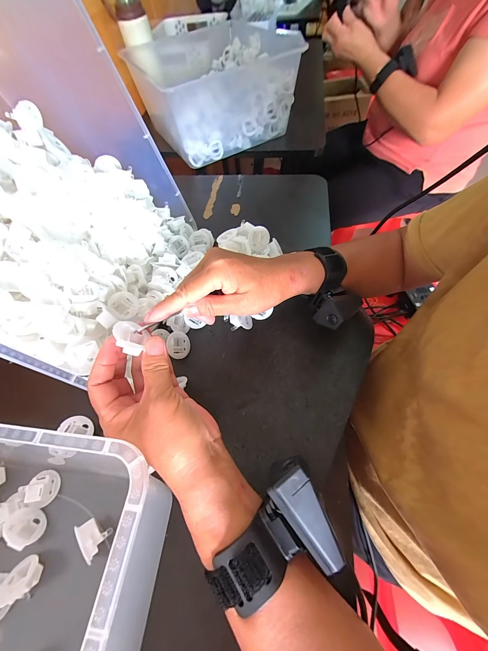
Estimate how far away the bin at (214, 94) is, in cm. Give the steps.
Edges: (146, 110), (308, 46)
Real size ≈ 40.7 cm
Size in pixels = √((308 - 146)² + (110 - 46)²) = 174 px
Focal length ≈ 250 px
Distance = focal length × real size / size in pixels = 250 × 40.7 / 174 = 58.5 cm
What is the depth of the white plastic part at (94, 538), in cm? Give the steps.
Edges: (111, 527), (86, 563)
Real size ≈ 3.9 cm
Size in pixels = √((111 - 86)² + (563 - 527)²) = 44 px
Distance = focal length × real size / size in pixels = 250 × 3.9 / 44 = 22.2 cm
